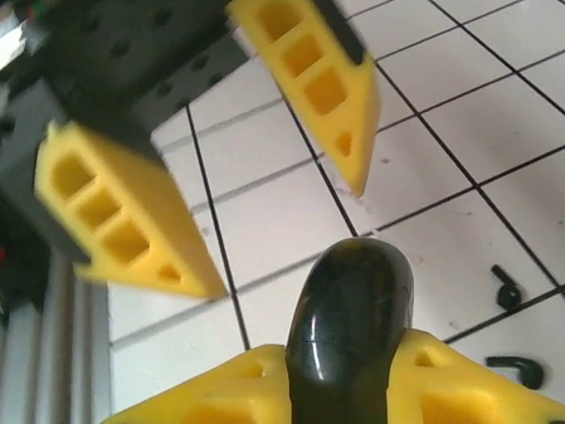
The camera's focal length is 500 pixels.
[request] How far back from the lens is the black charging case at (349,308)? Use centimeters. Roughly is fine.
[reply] 8
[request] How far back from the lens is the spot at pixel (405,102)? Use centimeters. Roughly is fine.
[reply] 45
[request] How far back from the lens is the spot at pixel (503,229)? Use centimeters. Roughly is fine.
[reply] 34
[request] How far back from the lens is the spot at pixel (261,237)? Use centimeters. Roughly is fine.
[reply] 40
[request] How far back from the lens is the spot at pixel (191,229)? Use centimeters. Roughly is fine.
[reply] 16
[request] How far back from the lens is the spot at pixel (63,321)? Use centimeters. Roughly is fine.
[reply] 41
